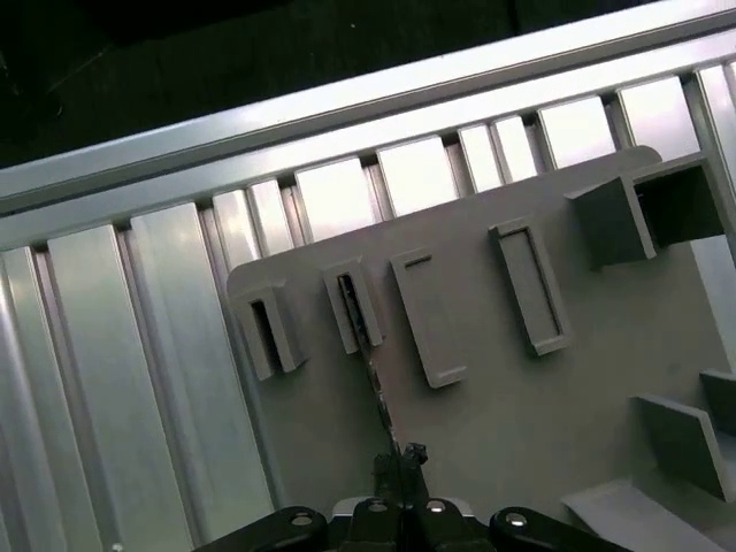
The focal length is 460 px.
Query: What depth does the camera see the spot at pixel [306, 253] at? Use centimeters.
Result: 20.5 centimeters
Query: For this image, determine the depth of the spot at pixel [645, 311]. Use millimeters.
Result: 205 millimeters
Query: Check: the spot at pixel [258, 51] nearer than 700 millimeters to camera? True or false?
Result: false
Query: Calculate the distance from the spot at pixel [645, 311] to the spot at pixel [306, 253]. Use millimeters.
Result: 156 millimeters
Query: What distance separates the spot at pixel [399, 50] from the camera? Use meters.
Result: 1.060 meters
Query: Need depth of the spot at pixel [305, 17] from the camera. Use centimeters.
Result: 105.9 centimeters
